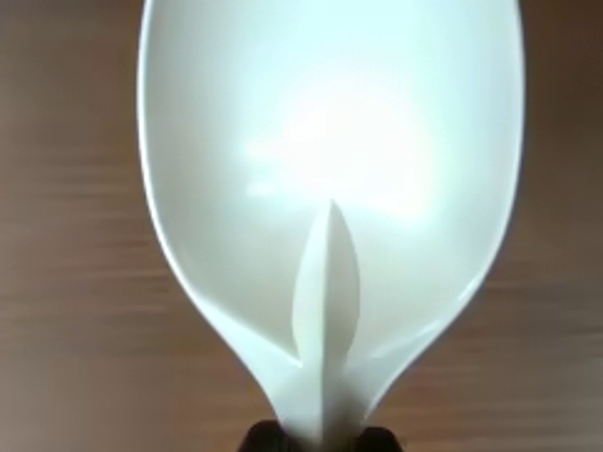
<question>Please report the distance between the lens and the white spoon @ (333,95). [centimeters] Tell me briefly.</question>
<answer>Estimated at 8.9 cm.</answer>
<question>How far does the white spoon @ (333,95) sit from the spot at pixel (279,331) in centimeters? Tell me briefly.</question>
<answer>roughly 2.7 cm</answer>
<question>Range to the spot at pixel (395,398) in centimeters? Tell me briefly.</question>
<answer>About 14.5 cm.</answer>
